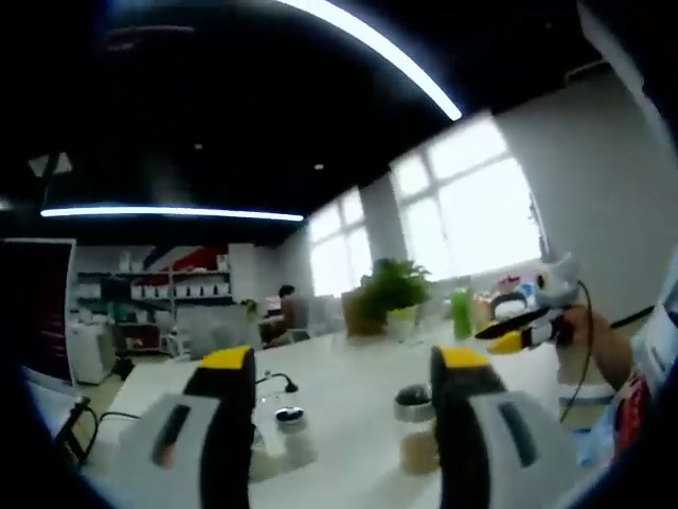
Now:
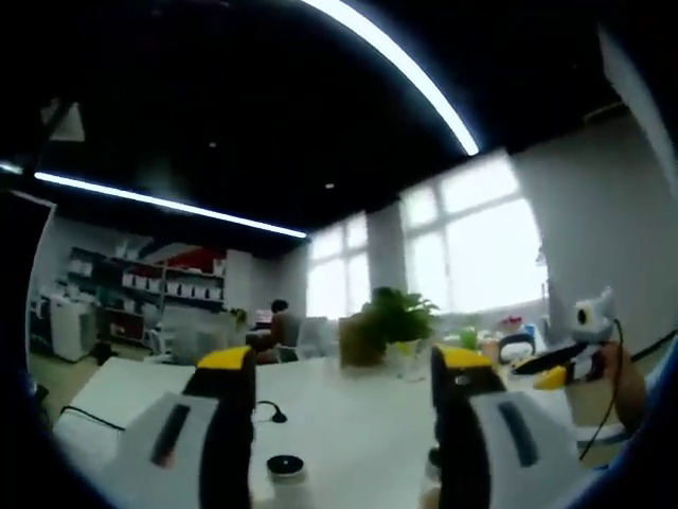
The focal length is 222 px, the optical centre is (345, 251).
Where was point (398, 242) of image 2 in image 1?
[394, 212]
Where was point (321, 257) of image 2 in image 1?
[321, 237]
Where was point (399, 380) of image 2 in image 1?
[400, 345]
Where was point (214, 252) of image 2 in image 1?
[217, 249]
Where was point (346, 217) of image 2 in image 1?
[341, 195]
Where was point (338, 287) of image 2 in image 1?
[341, 264]
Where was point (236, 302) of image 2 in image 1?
[245, 294]
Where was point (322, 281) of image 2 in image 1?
[325, 260]
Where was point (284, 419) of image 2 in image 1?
[295, 389]
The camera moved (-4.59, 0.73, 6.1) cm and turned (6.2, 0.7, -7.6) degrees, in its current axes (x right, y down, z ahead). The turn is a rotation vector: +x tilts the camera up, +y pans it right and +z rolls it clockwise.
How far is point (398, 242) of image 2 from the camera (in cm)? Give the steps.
Match in image 1: (394, 212)
Lens distortion: small
With the camera's turn undone = (394, 212) rotated by (-6.2, -0.7, 7.6) degrees = (394, 243)
Shift in x = 394 − 398 = -4 px, too small to triangulate
Depth by eye ≈ 299.5 cm
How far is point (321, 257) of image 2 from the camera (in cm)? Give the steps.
Match in image 1: (321, 237)
Lens distortion: small
With the camera's turn undone = (321, 237) rotated by (-6.2, -0.7, 7.6) degrees = (319, 258)
Shift in x = 319 − 321 = -2 px, too small to triangulate
Depth by eye ≈ 427.5 cm
